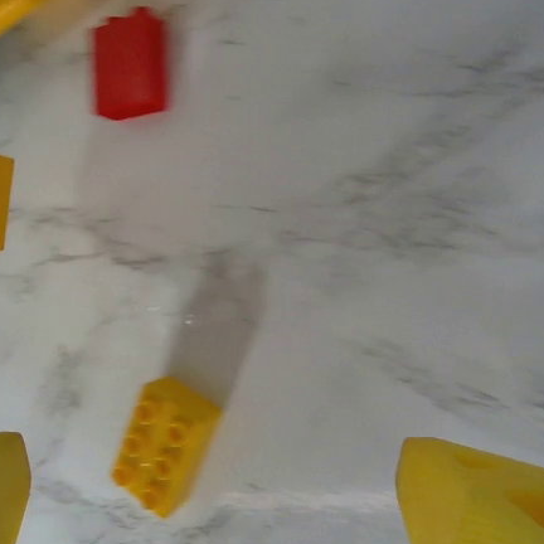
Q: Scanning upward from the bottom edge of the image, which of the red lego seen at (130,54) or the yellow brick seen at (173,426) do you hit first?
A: The yellow brick
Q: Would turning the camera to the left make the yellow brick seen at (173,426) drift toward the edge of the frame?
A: No
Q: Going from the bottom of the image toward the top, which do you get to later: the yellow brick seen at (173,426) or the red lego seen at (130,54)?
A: The red lego
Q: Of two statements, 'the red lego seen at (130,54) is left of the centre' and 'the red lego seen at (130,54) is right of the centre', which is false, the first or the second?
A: The second
